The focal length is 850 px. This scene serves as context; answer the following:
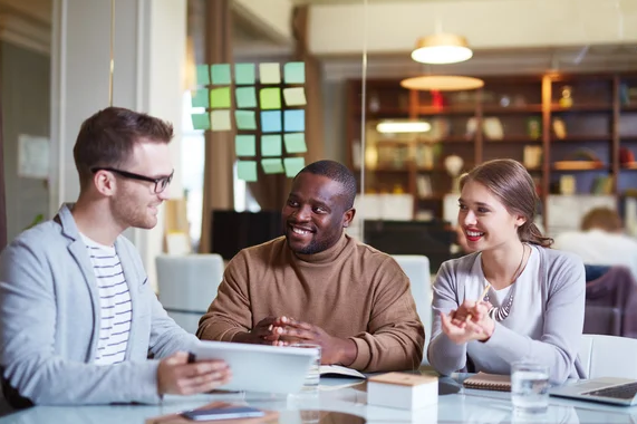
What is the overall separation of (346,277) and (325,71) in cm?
182

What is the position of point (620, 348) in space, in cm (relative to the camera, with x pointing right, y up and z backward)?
(85, -38, -239)

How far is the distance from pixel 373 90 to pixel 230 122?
728mm

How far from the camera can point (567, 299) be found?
2.34m

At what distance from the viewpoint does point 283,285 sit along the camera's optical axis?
257cm

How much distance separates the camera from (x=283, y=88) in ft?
13.6

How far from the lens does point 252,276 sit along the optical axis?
258 centimetres

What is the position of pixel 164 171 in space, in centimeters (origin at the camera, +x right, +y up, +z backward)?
(-38, 10, -211)

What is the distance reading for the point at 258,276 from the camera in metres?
2.58

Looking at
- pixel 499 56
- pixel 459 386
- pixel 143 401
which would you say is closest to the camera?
pixel 143 401

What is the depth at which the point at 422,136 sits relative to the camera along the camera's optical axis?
4.20m

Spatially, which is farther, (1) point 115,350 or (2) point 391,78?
(2) point 391,78

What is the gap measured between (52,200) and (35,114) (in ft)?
1.55

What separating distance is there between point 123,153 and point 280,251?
0.73 meters

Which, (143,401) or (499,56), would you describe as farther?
(499,56)

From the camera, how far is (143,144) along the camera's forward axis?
2076 millimetres

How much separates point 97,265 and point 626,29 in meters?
2.97

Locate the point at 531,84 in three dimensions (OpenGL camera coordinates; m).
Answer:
(1.03, 0.62, -4.14)

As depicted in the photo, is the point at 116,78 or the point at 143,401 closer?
the point at 143,401

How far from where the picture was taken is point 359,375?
6.96 feet

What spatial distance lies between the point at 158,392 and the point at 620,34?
313 cm

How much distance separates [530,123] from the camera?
4217mm

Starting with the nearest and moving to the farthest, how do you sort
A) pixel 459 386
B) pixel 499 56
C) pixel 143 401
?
pixel 143 401 < pixel 459 386 < pixel 499 56
